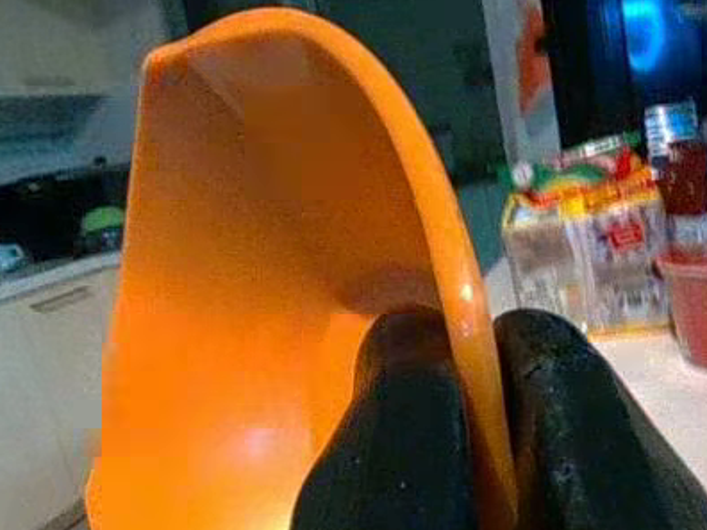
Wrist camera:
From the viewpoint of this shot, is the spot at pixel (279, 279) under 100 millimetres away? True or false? false
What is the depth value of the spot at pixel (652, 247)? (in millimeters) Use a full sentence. Measured from the camera, the spot at pixel (652, 247) is 594 millimetres away.
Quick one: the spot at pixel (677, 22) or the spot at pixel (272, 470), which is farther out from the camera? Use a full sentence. In terms of distance to the camera, between the spot at pixel (272, 470) and the spot at pixel (677, 22) the larger belongs to the spot at pixel (677, 22).
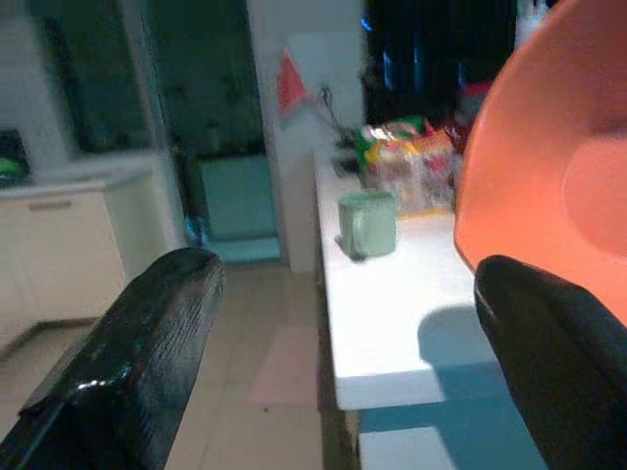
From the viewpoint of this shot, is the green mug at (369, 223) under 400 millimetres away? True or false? false
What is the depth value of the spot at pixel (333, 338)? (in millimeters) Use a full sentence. Measured from the camera, the spot at pixel (333, 338) is 367 millimetres away.
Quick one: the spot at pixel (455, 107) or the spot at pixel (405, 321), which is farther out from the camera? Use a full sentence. In terms of distance to the camera, between the spot at pixel (405, 321) and the spot at pixel (455, 107) the larger belongs to the spot at pixel (455, 107).
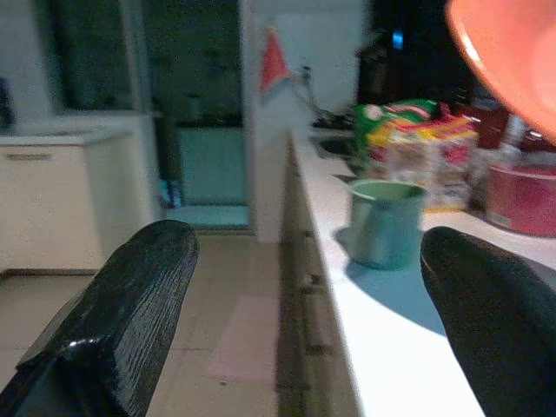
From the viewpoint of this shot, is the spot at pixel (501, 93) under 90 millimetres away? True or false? false
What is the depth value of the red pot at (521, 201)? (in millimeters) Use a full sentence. Measured from the camera, the red pot at (521, 201) is 456 millimetres away.
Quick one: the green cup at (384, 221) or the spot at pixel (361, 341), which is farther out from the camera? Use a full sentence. In terms of distance to the camera, between the spot at pixel (361, 341) and the green cup at (384, 221) the larger belongs to the green cup at (384, 221).
